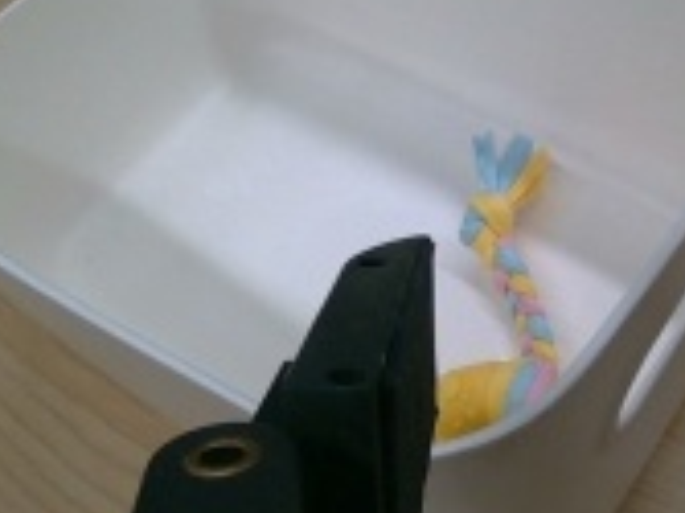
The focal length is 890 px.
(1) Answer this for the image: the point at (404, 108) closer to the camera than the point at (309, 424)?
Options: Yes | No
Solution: No
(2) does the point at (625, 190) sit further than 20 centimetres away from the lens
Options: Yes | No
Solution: Yes
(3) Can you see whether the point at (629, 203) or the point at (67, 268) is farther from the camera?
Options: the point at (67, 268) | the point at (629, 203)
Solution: the point at (67, 268)
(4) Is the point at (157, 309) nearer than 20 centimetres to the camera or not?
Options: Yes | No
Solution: No
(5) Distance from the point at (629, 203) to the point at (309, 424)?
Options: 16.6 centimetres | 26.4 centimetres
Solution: 26.4 centimetres
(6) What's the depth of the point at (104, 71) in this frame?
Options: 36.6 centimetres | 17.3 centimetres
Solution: 36.6 centimetres
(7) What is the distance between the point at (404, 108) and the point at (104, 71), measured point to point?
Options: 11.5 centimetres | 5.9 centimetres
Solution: 11.5 centimetres
